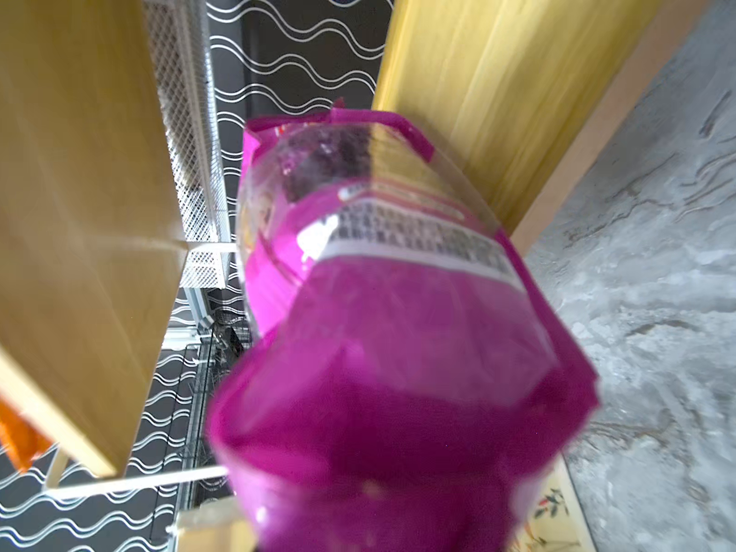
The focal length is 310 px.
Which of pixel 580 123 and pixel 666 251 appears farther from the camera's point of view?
pixel 666 251

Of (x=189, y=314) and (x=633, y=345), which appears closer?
(x=633, y=345)

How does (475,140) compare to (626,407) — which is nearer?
(475,140)

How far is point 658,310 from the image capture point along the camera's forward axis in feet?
0.665

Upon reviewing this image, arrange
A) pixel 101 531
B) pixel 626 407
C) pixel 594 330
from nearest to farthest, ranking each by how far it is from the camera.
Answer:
pixel 626 407, pixel 594 330, pixel 101 531

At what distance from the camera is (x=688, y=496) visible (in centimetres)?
18.8

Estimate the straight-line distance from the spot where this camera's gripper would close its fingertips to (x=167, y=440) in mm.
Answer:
747

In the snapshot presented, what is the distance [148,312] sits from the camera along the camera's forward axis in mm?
217

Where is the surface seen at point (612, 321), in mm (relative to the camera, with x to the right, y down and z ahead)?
(177, 31, 229)

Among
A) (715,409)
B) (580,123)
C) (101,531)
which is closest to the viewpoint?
(580,123)

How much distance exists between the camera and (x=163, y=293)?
0.817ft

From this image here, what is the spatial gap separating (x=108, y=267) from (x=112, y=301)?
1.8cm

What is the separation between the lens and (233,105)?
0.392 metres

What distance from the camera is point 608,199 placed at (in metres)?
0.232

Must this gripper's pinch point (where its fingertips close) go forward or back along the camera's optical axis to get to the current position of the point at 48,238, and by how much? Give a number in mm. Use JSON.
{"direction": "forward", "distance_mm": 19}

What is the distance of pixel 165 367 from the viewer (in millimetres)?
722

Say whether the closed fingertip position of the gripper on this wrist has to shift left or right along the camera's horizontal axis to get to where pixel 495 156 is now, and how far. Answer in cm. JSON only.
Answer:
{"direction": "right", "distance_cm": 4.9}

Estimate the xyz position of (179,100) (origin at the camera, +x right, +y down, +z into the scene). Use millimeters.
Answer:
(-150, -131, 238)

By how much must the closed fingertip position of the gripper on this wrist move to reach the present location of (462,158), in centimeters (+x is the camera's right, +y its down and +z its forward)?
(4.3, -9.5, 3.5)

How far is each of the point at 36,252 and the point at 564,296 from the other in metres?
0.328

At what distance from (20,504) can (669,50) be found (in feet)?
3.065

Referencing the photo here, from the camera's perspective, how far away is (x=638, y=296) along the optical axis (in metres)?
0.213

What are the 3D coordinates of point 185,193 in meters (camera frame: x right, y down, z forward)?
(-0.185, -0.078, 0.304)

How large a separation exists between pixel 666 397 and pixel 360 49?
0.410m

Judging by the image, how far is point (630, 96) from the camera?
76mm

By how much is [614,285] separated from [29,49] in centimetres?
33.2

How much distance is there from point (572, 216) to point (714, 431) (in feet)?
0.498
